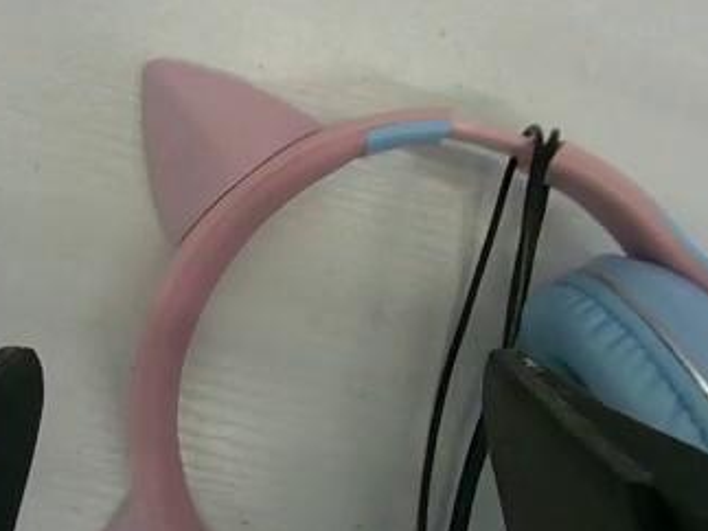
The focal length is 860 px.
1. Taking 10 cm as the threshold, is the point at 693,279 beyond it from the camera?
yes
2. Along the viewing direction, how far away is the point at 294,281 in cm?
25.0 cm
3. Please tell me the depth of the point at 27,154 as seen from the camera. Report lengths in cm.
22.5 cm
4. dist the point at 500,205 to the point at 693,279 in cm?
6.0 cm
5. Report the point-to-point distance between the point at 369,148 and the point at 240,341. Report lengths in cm.
6.7 cm
6. If I'm looking through this camera, how far away is the point at 500,205 in cm?
26.1 cm
7. What's the camera depth reading for the point at 240,341 in cm?
24.7 cm
